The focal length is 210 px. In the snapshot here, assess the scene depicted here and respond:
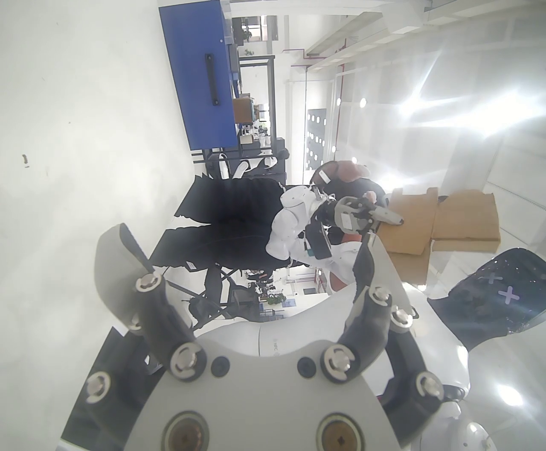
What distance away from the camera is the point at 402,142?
17.744ft

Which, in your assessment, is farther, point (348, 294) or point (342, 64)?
point (342, 64)

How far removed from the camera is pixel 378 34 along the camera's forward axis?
4960mm

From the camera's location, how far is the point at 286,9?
4.540 metres

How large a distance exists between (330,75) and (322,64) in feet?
1.759

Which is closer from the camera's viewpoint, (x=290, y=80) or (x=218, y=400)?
(x=218, y=400)

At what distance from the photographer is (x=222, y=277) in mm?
2213

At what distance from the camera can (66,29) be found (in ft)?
0.662

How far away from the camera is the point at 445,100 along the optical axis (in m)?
4.342

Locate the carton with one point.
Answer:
[426,226]

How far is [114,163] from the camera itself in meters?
0.290

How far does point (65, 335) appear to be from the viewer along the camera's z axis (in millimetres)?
187

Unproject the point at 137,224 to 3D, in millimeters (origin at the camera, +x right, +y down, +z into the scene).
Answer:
(-214, -2, 337)

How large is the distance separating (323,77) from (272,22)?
2362 millimetres

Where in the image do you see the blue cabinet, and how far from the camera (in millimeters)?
(204, 77), 598 millimeters

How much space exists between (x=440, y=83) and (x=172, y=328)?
268.48 inches

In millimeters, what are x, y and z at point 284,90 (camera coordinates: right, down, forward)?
(676, -4679, 6986)

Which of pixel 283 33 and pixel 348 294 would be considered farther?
pixel 283 33

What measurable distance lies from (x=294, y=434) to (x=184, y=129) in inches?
28.21
